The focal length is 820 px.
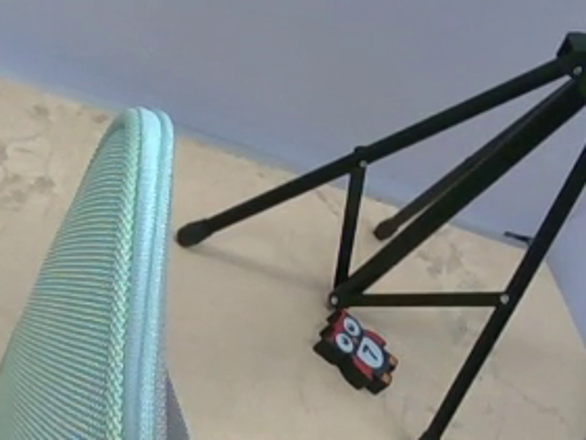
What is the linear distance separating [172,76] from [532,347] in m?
0.476

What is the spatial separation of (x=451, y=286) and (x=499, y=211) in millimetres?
176

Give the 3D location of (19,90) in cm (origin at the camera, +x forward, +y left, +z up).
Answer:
(66.2, 22.3, 10.6)

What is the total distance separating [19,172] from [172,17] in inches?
7.50

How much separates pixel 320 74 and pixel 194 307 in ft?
0.892

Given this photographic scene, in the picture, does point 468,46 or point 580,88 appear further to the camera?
point 468,46

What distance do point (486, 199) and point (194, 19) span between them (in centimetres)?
45.0

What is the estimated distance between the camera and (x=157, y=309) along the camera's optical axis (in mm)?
168

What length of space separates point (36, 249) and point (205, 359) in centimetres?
14.8

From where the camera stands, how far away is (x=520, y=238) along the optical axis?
1068 millimetres

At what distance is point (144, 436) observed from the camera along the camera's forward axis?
0.144 meters

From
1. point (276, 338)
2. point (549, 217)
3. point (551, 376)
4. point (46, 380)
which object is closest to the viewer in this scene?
point (46, 380)

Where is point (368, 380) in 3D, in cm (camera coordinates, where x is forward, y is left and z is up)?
(67.7, -6.2, -13.4)

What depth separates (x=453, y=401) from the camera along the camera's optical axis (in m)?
0.644

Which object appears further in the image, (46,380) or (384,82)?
(384,82)

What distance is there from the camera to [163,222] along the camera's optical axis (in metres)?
0.187

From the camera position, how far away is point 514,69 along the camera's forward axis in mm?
839

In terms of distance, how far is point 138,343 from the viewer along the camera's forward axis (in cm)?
16.0

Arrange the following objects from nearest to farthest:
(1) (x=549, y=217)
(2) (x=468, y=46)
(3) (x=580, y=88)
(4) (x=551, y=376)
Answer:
(3) (x=580, y=88), (1) (x=549, y=217), (2) (x=468, y=46), (4) (x=551, y=376)

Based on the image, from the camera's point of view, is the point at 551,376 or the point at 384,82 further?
the point at 551,376

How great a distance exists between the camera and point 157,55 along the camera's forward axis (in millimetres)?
720

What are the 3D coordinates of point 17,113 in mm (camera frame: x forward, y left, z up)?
(644, 220, 85)

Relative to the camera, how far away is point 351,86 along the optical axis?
80.3 cm
